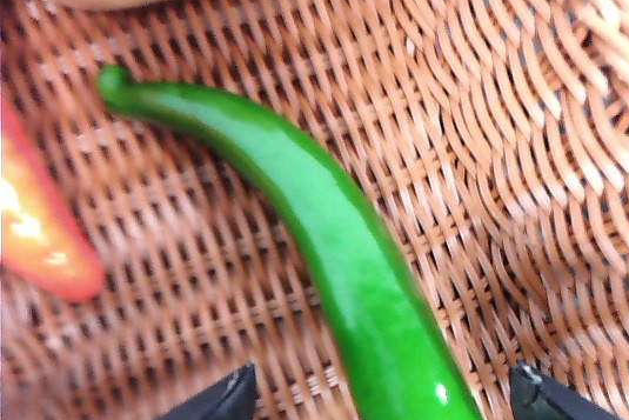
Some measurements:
Which side of the fingers is the glossy green pepper at x=363, y=307 on, and how far over? [cm]
left: 0.5
Estimate depth: the glossy green pepper at x=363, y=307. [cm] Number only.
12.6
